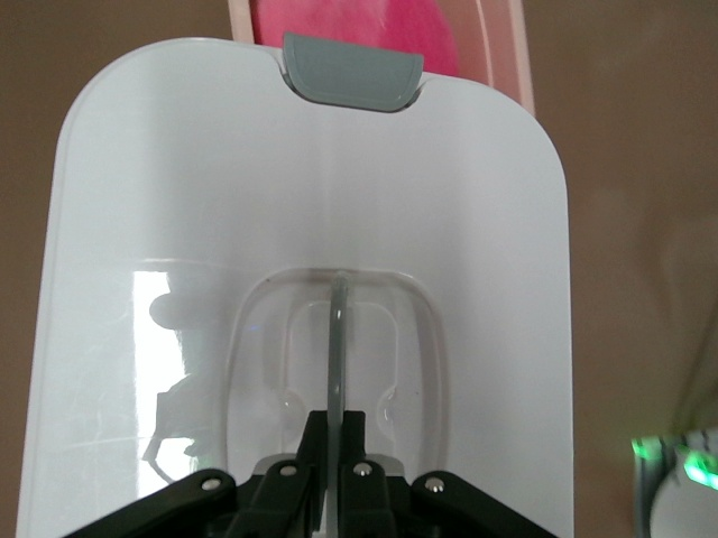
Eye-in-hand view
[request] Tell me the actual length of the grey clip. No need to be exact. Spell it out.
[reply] six centimetres
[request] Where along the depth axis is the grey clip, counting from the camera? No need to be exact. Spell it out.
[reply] nineteen centimetres
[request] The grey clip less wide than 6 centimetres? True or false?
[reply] true
